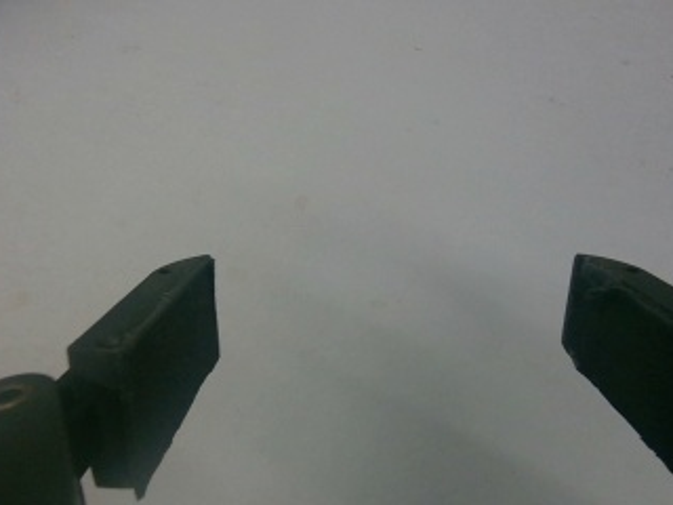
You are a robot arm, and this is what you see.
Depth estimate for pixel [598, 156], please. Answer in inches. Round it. 8 inches
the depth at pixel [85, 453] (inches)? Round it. 3 inches
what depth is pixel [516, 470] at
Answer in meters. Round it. 0.14 meters
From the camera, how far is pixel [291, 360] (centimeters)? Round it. 17 centimeters
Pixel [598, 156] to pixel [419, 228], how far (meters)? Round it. 0.09 meters
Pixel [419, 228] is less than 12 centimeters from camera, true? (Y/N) N
